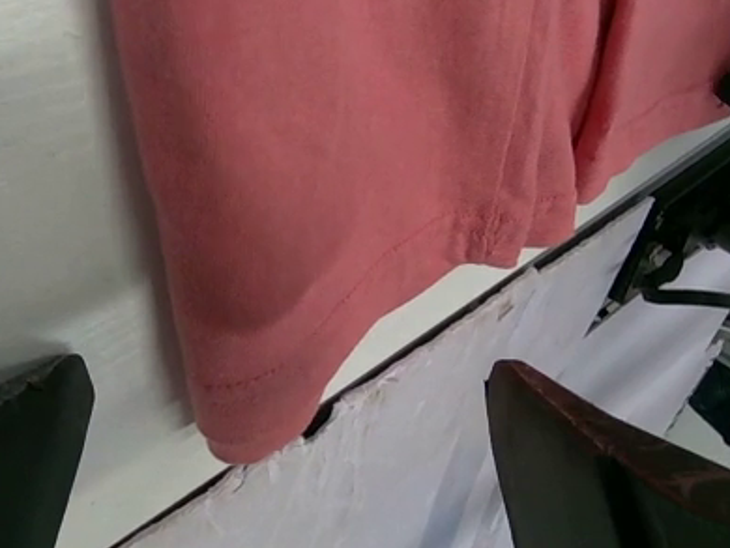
the point at x=386, y=158 depth:
6.7 inches
range the point at x=0, y=447 to the point at x=622, y=202:
11.6 inches
how much farther the point at x=659, y=266 is than the point at x=343, y=156:
9.9 inches
